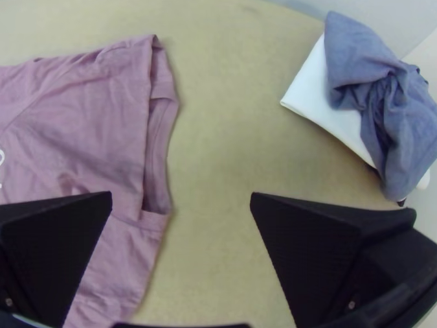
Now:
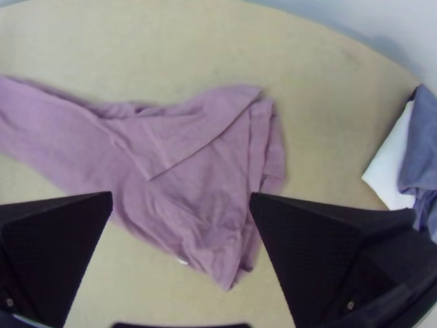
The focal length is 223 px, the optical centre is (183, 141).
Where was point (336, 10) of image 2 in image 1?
out of view
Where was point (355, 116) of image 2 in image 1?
[258, 51]
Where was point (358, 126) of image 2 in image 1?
[264, 59]
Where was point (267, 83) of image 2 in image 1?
[157, 29]
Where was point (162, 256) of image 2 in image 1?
hidden
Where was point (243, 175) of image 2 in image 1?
[130, 102]
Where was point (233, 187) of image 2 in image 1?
[119, 114]
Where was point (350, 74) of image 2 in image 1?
[249, 20]
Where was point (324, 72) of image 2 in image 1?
[218, 19]
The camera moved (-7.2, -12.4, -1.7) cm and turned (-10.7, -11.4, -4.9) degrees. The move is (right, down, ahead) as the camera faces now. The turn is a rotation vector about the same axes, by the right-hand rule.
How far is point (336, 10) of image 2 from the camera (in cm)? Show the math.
Same point in image 1: out of view, so can't triangulate
Depth by eye ≈ 26.0 cm
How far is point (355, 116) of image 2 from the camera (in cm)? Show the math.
Same point in image 1: (258, 51)
Lens distortion: too large to triangulate
Depth by eye ≈ 23.9 cm
